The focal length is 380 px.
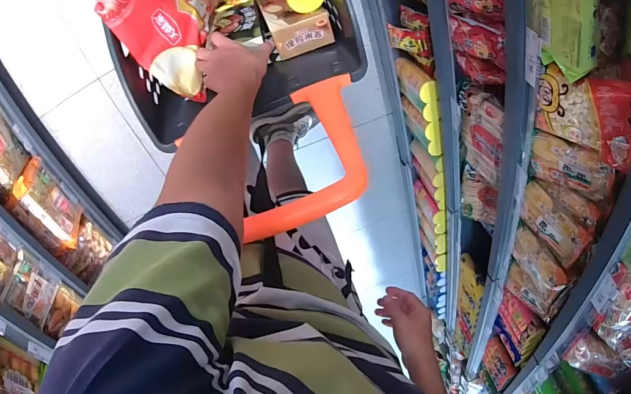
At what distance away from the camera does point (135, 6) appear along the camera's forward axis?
0.514m

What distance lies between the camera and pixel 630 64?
427mm

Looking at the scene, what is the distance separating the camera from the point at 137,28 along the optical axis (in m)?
0.533

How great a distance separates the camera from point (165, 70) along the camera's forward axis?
59.3cm

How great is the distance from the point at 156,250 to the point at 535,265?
32.41 inches

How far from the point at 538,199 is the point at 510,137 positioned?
0.144 metres

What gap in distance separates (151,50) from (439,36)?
64.0 cm

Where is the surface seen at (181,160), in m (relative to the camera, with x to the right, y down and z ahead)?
(-0.122, -0.033, 0.325)

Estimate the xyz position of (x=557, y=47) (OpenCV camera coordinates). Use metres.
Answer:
(0.347, -0.218, 0.430)

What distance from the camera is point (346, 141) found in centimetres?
50.9

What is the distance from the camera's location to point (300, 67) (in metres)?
0.651

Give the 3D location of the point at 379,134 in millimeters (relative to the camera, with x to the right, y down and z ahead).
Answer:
(265, -259, 1541)

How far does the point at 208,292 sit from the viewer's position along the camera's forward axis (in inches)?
8.42

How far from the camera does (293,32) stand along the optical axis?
62.4 cm

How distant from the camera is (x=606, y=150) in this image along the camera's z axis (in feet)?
1.588

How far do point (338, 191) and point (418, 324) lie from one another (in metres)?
0.258
